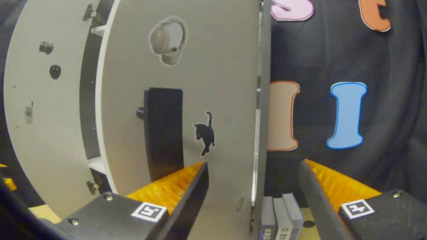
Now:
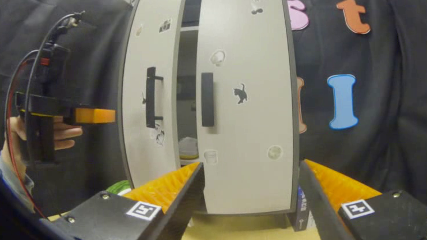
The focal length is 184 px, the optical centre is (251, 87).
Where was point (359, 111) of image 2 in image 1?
[366, 129]
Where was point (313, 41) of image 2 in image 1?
[317, 36]
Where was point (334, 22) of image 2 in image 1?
[346, 14]
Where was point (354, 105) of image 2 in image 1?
[360, 121]
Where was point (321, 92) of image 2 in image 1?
[322, 103]
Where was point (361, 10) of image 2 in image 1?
[381, 2]
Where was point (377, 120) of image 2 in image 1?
[386, 140]
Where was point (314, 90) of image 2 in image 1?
[312, 99]
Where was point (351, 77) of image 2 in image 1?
[361, 86]
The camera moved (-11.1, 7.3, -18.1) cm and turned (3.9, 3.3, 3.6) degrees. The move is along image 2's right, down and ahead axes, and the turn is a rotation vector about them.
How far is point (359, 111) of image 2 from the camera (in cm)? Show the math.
Match in image 1: (366, 129)
Lens distortion: too large to triangulate
Depth by eye: about 84.5 cm
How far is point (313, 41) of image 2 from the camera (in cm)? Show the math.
Match in image 1: (317, 36)
Lens distortion: too large to triangulate
Depth by eye: about 91.3 cm
